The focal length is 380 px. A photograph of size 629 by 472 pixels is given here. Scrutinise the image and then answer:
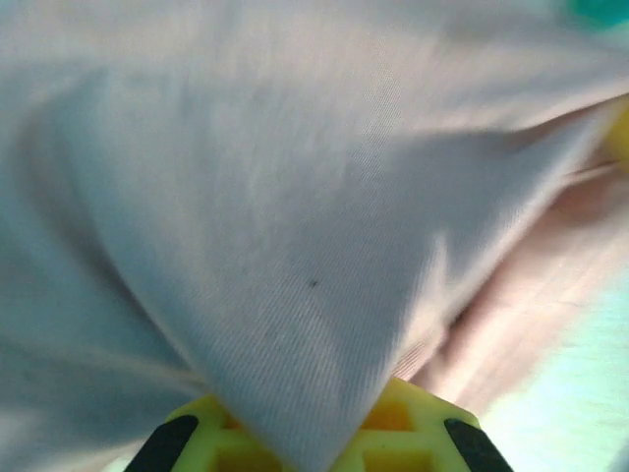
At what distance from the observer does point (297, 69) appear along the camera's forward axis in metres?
0.161

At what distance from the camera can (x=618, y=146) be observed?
0.475 feet

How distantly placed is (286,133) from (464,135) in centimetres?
7.0

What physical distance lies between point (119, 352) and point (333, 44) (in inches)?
5.71

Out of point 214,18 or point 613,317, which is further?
point 613,317

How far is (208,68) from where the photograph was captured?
0.159 metres

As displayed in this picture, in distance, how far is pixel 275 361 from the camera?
70mm

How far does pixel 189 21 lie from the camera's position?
165 mm

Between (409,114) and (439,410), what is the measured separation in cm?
12.2

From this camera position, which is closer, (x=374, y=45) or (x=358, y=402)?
(x=358, y=402)

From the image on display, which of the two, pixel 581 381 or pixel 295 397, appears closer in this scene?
pixel 295 397

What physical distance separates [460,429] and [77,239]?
0.118 m

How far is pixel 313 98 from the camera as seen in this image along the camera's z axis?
156 mm

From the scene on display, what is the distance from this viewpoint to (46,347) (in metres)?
0.110

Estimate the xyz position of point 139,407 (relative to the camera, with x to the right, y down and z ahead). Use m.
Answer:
(-0.053, 0.052, 0.114)

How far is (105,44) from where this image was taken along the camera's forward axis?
15.8cm

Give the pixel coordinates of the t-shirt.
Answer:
[295,295]

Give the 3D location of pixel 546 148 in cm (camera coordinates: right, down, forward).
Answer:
(8.5, -3.1, 13.8)
